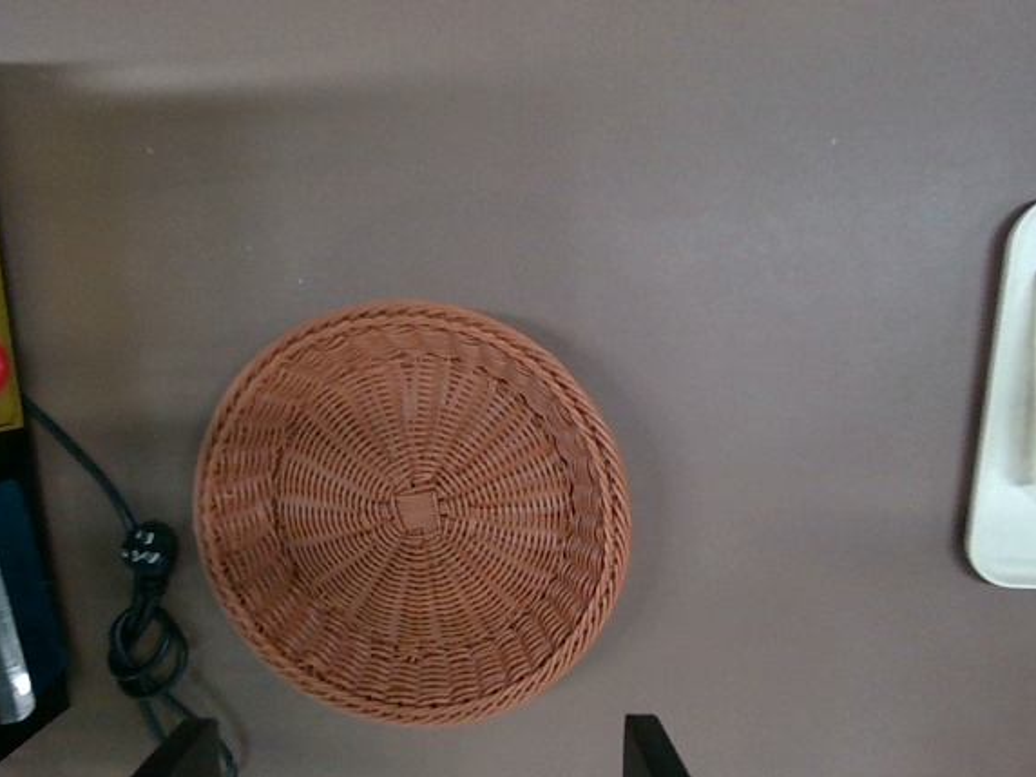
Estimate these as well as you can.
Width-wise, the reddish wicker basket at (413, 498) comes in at 29 centimetres.
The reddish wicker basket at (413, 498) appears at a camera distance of 50 centimetres.
